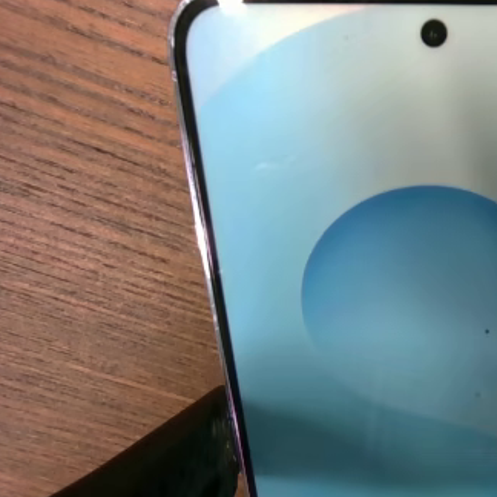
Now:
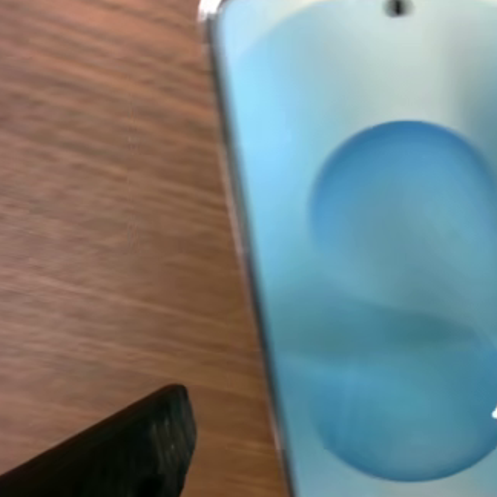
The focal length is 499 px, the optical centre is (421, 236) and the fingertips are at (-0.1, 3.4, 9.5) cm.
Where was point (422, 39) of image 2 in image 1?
[464, 79]
